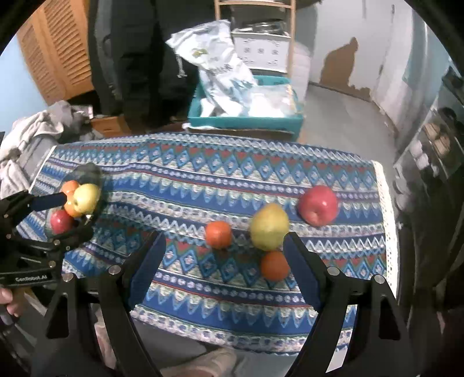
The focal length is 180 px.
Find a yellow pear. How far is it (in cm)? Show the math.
Pixel: (269, 225)
Edges: (258, 248), (280, 205)
Size in pixels = √((280 - 258)² + (248 - 205)²) = 48 px
Real size ≈ 7.5 cm
Distance from the camera = focal length × real size / size in pixels = 180 × 7.5 / 48 = 28.1 cm
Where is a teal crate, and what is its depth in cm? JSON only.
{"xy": [290, 123], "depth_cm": 48.3}
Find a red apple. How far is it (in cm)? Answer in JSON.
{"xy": [318, 206], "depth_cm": 26.2}
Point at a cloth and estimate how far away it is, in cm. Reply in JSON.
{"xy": [173, 184], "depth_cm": 36.1}
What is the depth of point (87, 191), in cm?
30.5
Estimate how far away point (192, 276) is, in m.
0.27
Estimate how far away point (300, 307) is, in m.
0.22
